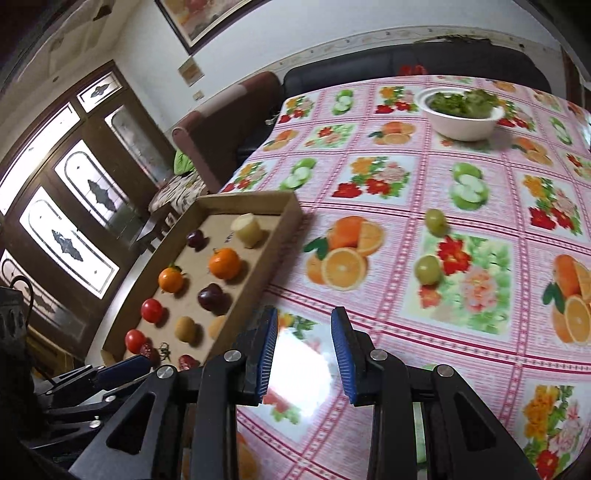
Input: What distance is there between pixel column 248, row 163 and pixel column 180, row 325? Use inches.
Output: About 14.4 inches.
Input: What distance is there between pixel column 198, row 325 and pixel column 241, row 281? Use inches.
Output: About 2.7 inches.
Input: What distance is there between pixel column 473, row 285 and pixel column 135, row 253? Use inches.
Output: About 131.6 inches.
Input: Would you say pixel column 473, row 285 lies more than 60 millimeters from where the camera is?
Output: Yep.
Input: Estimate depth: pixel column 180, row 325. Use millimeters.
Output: About 200 millimeters.
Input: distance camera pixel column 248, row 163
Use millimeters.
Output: About 450 millimeters.
